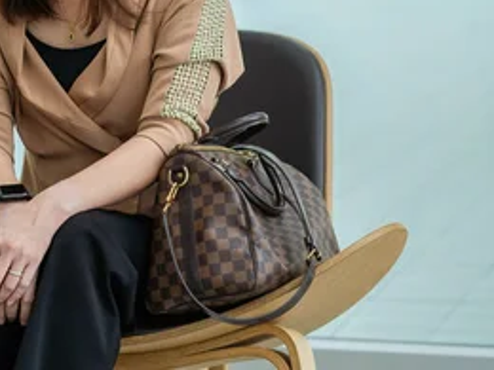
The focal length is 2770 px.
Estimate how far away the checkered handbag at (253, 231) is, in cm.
392.2
